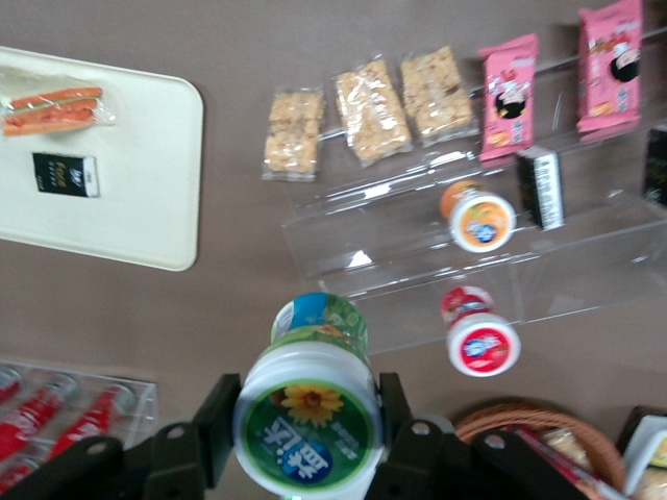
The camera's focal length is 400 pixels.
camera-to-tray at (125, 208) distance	0.569 m
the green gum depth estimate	0.134 m
